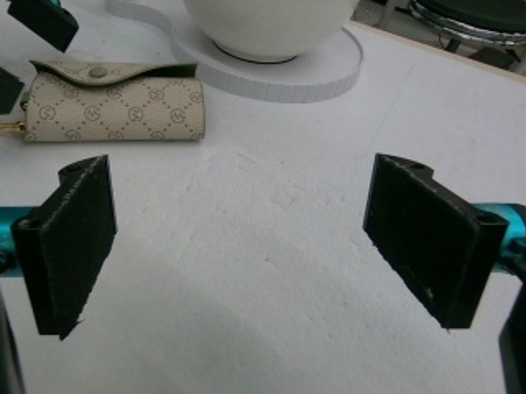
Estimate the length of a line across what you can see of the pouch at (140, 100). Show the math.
True size ≈ 10.0 cm
Opposite edges: (25, 100), (203, 100)
Apparent size = 203 − 25 = 178 px
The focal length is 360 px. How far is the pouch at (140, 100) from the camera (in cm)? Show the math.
Distance from the camera = focal length × true size ÷ apparent size = 360 × 10.0 ÷ 178 = 20.2 cm
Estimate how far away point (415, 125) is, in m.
0.26
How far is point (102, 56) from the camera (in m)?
0.29
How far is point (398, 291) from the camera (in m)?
0.16
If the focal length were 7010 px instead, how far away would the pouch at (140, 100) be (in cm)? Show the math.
Distance from the camera = focal length × true size ÷ apparent size = 7010 × 10.0 ÷ 178 = 393.8 cm
